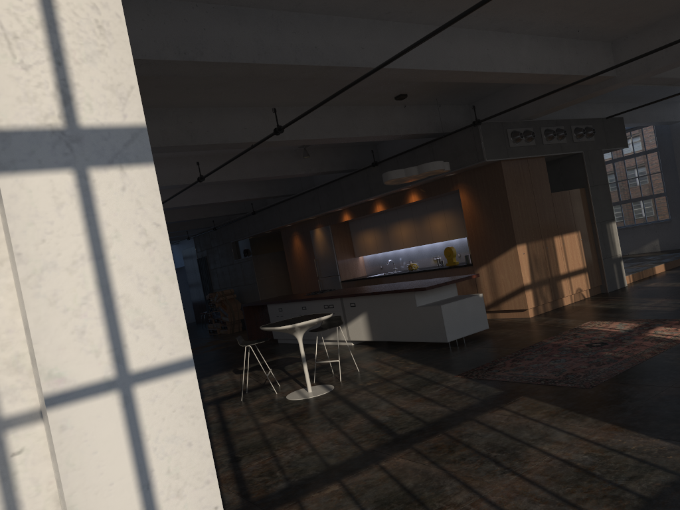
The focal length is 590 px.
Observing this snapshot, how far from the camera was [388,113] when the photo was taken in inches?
387

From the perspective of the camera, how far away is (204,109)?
26.1 ft

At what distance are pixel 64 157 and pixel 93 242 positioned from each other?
244 millimetres

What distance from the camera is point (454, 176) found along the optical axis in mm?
10817

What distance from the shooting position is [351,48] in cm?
586

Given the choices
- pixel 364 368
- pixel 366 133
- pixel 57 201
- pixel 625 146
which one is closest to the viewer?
pixel 57 201

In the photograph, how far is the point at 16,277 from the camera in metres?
1.56

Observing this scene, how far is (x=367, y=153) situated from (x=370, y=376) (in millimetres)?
6725

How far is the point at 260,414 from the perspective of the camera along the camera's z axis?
687 centimetres

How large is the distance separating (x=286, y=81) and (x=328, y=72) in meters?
1.80

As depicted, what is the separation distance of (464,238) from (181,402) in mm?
10583

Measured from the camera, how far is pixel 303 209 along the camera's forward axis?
47.1 ft

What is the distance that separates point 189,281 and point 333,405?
63.6ft

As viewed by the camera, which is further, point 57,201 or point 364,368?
point 364,368

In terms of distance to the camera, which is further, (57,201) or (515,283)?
(515,283)

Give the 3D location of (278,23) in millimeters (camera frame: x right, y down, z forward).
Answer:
(-796, -2244, 5401)

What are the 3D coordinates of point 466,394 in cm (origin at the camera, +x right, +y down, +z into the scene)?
(104, 130, 603)

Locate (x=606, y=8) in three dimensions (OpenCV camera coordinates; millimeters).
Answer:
(2920, -3133, 7116)

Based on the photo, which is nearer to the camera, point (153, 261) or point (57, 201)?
point (57, 201)

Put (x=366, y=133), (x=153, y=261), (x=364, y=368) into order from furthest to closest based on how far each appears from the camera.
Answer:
1. (x=366, y=133)
2. (x=364, y=368)
3. (x=153, y=261)

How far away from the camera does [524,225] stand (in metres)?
10.1

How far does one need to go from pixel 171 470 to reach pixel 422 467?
2.94 metres

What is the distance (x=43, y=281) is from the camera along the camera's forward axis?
1557 millimetres
